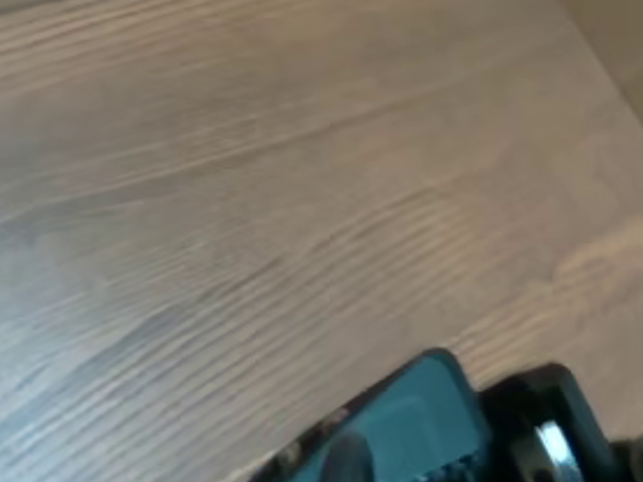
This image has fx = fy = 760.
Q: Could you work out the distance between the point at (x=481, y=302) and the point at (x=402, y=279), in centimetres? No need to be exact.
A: 8 cm
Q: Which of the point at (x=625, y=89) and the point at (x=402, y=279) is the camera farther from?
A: the point at (x=625, y=89)
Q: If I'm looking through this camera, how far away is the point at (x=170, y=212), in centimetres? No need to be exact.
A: 56 cm
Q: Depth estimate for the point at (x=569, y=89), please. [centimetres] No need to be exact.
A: 83 cm
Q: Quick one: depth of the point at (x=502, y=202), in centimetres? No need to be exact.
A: 72 cm
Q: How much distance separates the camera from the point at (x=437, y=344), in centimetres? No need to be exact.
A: 62 cm
